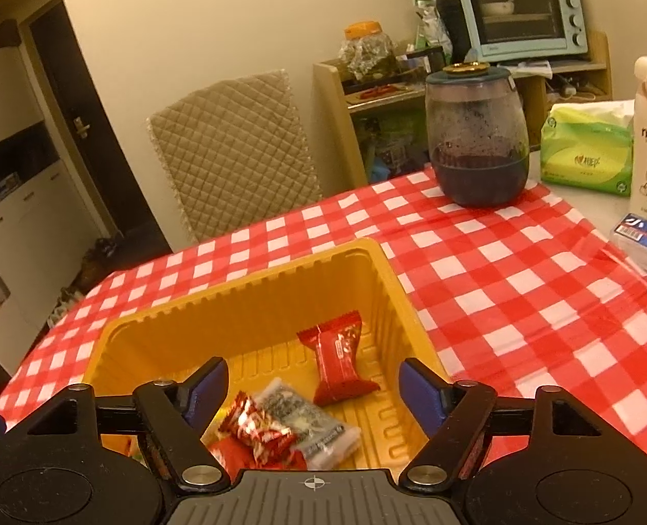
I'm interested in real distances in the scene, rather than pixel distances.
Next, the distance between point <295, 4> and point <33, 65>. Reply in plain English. Between point <295, 4> and point <33, 65>, the distance is 249.8 cm.
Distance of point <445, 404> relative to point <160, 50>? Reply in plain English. A string stretched from point <160, 50> to point <445, 404> would measure 135.3 cm.
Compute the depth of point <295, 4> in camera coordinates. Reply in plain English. From where the picture was taken, point <295, 4> is about 104.3 cm away.
